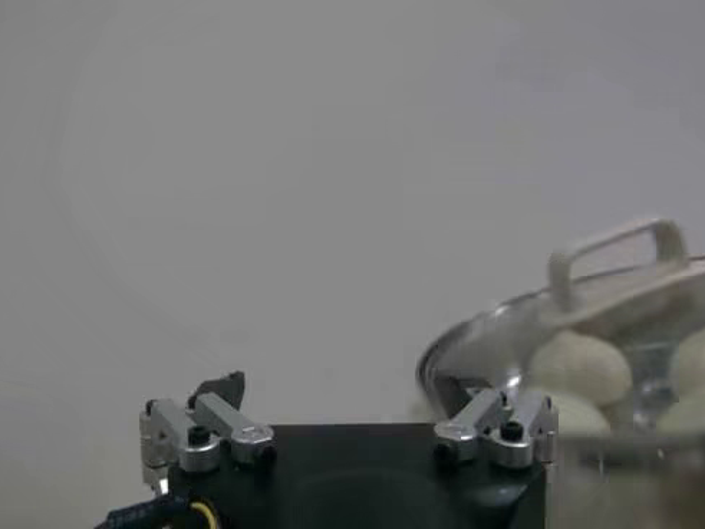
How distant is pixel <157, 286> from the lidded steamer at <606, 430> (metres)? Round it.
That's roughly 0.50 metres.
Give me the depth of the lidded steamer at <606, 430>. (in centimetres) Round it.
Close to 21 centimetres.
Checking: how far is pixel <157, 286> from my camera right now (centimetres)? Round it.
57 centimetres or so.
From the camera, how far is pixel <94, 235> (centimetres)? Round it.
About 55 centimetres from the camera.
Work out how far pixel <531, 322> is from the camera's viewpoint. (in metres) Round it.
0.43 metres.
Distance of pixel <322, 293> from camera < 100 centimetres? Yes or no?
yes
